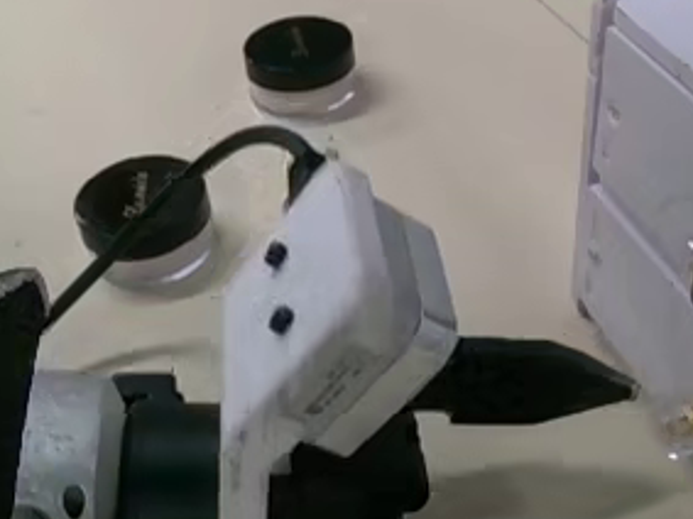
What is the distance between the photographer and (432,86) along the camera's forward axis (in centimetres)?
47.2

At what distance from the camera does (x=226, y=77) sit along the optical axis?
19.28 inches

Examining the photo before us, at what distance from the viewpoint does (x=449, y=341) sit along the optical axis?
190mm

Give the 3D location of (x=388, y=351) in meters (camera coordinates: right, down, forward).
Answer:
(0.008, 0.017, 0.182)

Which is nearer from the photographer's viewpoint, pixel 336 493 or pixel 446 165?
pixel 336 493

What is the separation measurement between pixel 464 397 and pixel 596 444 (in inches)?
2.73

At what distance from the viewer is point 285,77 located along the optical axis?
0.452 metres

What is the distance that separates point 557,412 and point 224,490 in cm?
10.4

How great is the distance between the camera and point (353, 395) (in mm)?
191

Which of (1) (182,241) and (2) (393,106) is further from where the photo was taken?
(2) (393,106)

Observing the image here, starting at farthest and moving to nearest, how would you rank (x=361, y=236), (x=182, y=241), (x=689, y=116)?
(x=182, y=241) > (x=689, y=116) > (x=361, y=236)

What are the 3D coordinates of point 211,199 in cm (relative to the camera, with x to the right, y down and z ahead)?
(-5.8, -2.6, 41.4)

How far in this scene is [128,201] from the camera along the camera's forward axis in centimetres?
37.4

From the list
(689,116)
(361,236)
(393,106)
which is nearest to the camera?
(361,236)

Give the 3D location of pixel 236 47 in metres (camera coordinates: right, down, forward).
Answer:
(-0.059, -0.114, 0.514)

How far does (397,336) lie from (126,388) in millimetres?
90

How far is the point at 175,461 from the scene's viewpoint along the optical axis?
22.1 cm

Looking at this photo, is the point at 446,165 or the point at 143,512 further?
the point at 446,165

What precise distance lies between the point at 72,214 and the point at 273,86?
0.113 meters

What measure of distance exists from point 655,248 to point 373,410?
11.1cm

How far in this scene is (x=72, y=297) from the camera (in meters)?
0.350

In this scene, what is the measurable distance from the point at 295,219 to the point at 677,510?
0.153 m

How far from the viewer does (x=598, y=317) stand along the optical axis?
32.0 cm
